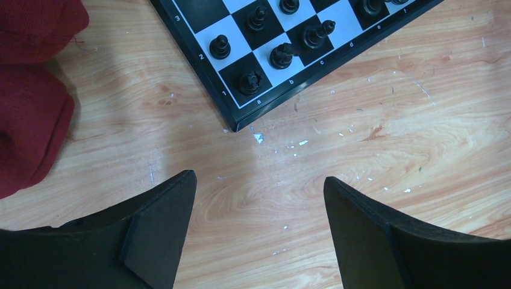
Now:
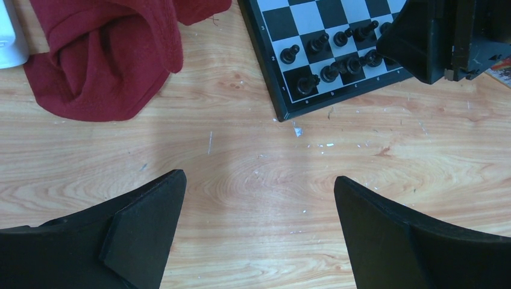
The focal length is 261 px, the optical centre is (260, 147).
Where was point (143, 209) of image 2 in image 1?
on the gripper
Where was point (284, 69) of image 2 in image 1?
[219, 67]
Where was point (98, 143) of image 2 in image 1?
[17, 215]
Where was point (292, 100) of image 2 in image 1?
[239, 105]
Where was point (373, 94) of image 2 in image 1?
[351, 64]
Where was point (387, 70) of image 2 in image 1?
[363, 29]
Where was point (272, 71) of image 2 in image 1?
[204, 74]
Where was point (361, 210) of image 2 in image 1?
on the gripper
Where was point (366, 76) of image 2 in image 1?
[334, 46]
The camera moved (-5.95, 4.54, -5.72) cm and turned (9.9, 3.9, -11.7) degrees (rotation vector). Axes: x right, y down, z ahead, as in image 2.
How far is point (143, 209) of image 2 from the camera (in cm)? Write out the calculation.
Match in image 1: it moves with the camera, so can't triangulate
Depth ≈ 9.8 cm
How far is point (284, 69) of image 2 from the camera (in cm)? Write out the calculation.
Match in image 1: (219, 67)
Lens distortion: small
Without the rotation = (219, 67) rotated by (-9.9, -3.9, 11.7) degrees = (215, 105)
Shift in x = 215 − 284 = -69 px
Pixels from centre = 215 − 260 = -45 px
Depth = (focal length × move right − pixels from centre × move ahead) ÷ shift = (261 × (-5.95) − (-45) × (-5.72)) ÷ (-69) = (-1552.95 − 257.4) ÷ (-69) = -1810.35 ÷ (-69) = 26.2 cm
